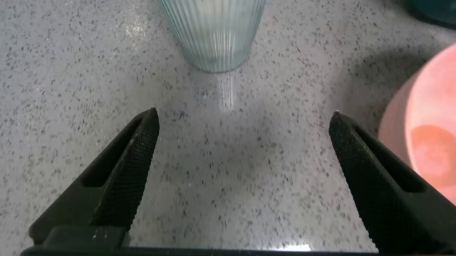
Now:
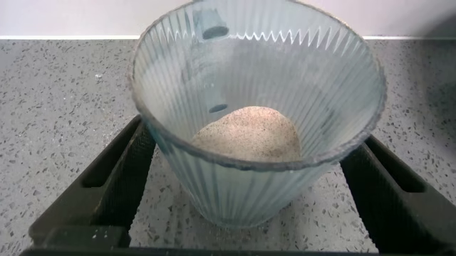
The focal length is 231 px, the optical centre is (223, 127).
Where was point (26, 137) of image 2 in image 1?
[52, 40]
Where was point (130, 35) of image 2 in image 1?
out of view
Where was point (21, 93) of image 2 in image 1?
[27, 5]
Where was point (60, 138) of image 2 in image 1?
[79, 36]
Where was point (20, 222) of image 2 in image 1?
[80, 93]
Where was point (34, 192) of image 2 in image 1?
[79, 75]
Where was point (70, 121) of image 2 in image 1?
[80, 22]
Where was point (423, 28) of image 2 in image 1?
out of view
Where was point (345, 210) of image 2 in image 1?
[293, 51]
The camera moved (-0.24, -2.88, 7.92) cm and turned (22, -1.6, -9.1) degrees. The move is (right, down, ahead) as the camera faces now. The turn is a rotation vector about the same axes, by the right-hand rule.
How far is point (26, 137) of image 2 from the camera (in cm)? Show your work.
In image 1: (52, 40)
Lens distortion: small
Corrected for the turn = (52, 40) rotated by (-22, 1.6, 9.1) degrees = (83, 110)
Shift in x = 83 − 26 = 57 px
Pixels from centre = 83 − 223 = -140 px
Depth = (focal length × move right − pixels from centre × move ahead) ÷ shift = (231 × (-0.24) − (-140) × 7.92) ÷ 57 = (-55.44 − (-1108.8)) ÷ 57 = 1053.36 ÷ 57 = 18.5 cm
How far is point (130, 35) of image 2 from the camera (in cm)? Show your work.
In image 1: out of view, so can't triangulate
Depth ≈ 25.5 cm
